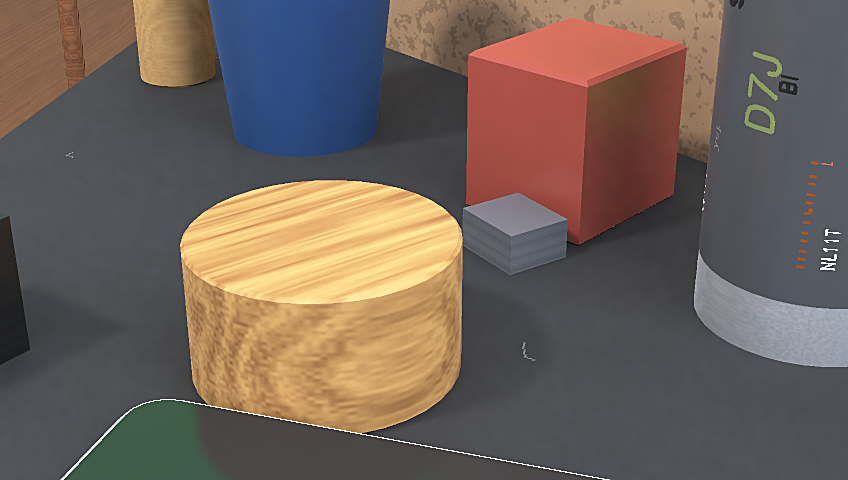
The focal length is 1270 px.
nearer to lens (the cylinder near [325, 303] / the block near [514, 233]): the cylinder
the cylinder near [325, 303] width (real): 5.8 cm
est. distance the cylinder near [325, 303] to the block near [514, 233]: 8.9 cm
